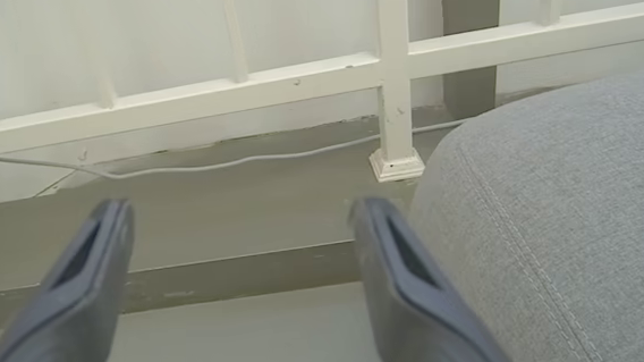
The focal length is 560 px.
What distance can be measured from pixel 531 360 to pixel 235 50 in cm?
53.3

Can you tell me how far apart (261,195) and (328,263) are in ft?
0.527

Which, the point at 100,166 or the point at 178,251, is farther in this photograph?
the point at 100,166

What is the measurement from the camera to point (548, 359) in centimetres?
29.0

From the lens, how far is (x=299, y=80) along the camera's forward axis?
0.738m

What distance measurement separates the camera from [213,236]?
2.486 feet

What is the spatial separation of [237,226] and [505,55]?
0.420 metres

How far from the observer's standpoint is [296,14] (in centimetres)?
90.5

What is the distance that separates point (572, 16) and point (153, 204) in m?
0.638

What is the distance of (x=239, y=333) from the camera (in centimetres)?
70.2

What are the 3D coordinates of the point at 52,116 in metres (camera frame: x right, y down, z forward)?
(-0.383, -0.093, 0.738)

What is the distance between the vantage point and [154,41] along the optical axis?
91.7 cm

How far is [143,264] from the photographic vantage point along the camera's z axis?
72.0 cm

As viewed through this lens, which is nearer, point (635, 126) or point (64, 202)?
point (635, 126)

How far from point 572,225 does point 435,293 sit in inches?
10.66

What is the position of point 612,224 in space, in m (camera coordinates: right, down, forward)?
(0.150, 0.022, 0.317)

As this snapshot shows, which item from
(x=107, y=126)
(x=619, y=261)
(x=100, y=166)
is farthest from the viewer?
(x=100, y=166)

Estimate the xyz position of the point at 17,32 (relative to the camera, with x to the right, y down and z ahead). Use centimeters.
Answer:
(-51.2, -25.3, 85.6)

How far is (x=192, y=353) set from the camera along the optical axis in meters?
0.683

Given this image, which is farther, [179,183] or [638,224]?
[179,183]

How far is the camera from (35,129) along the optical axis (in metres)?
0.726

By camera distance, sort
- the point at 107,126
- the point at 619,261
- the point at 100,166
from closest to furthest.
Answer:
the point at 619,261 → the point at 107,126 → the point at 100,166

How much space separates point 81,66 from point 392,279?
94.8 centimetres
